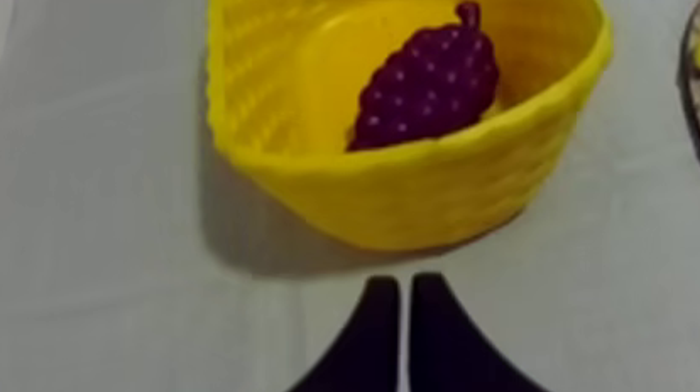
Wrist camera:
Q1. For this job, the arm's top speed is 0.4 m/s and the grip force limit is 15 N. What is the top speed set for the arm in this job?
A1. The arm's top speed is set to 0.4 m/s.

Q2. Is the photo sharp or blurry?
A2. Blurry and low in detail

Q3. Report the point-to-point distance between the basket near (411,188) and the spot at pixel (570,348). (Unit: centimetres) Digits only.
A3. 12.2

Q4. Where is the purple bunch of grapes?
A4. The purple grapes are inside the yellow basket.

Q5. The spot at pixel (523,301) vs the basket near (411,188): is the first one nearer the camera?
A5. nope

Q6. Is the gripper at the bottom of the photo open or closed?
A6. Nearly closed, with a narrow gap

